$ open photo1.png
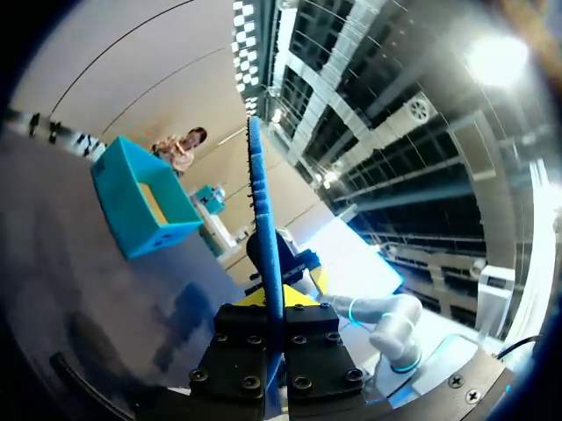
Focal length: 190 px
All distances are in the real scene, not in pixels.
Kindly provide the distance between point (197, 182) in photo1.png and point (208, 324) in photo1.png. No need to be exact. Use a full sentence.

From point (197, 182) in photo1.png to point (208, 324) in photo1.png it is 2.4 m.

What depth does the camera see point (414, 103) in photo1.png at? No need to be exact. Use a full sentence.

From where the picture was taken, point (414, 103) in photo1.png is about 2.5 m away.

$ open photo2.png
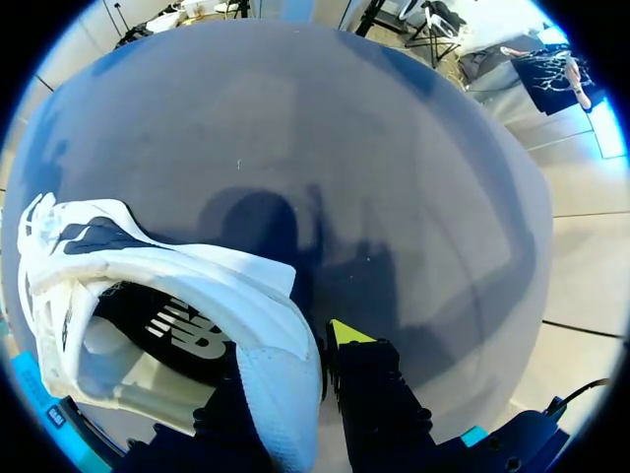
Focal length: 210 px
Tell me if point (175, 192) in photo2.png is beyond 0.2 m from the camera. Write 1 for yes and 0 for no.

0

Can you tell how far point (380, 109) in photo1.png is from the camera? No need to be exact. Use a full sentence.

Point (380, 109) in photo1.png sits 3.5 m from the camera.

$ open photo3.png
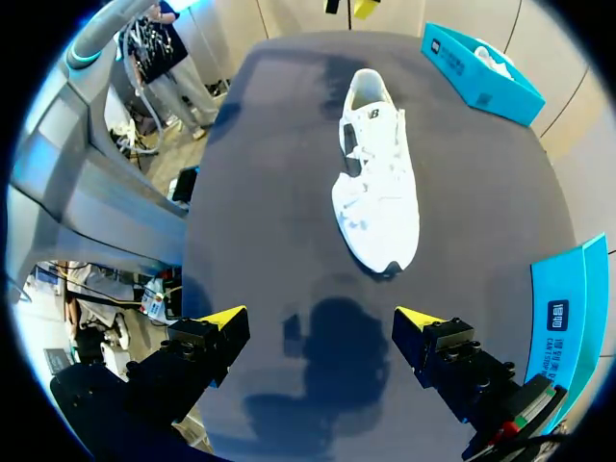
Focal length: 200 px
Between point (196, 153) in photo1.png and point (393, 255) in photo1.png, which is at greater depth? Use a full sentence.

In terms of distance to the camera, between point (196, 153) in photo1.png and point (393, 255) in photo1.png the larger belongs to point (393, 255) in photo1.png.

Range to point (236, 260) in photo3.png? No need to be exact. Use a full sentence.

Point (236, 260) in photo3.png lies at roughly 0.3 m from the camera.

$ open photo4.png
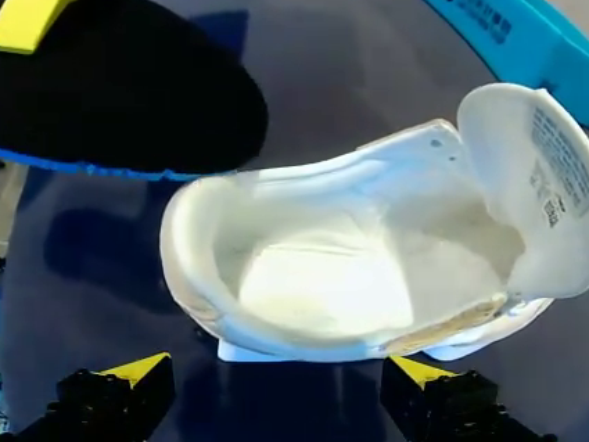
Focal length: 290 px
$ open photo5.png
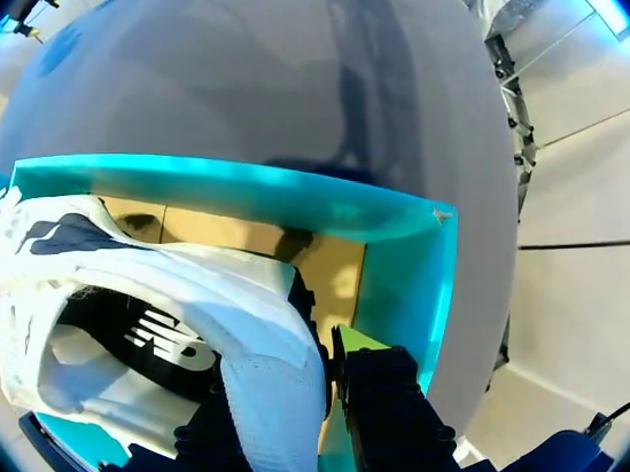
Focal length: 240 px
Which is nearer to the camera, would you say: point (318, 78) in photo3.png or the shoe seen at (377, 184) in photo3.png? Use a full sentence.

Between the shoe seen at (377, 184) in photo3.png and point (318, 78) in photo3.png, the nearer to the camera turns out to be the shoe seen at (377, 184) in photo3.png.

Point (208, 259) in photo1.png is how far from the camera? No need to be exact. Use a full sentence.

The image puts point (208, 259) in photo1.png at a depth of 0.9 m.

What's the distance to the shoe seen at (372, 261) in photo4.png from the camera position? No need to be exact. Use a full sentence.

Relative to the camera, the shoe seen at (372, 261) in photo4.png sits at a depth of 0.2 m.

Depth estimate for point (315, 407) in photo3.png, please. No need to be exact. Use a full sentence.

The range from the camera to point (315, 407) in photo3.png is 0.2 m.

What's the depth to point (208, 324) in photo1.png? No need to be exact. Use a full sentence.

The distance between the camera and point (208, 324) in photo1.png comes out to 0.5 m.

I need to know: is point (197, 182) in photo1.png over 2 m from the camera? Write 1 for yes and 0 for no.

1

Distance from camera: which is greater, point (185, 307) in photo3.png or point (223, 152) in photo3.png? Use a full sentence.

Out of point (185, 307) in photo3.png and point (223, 152) in photo3.png, the one further from the camera is point (223, 152) in photo3.png.

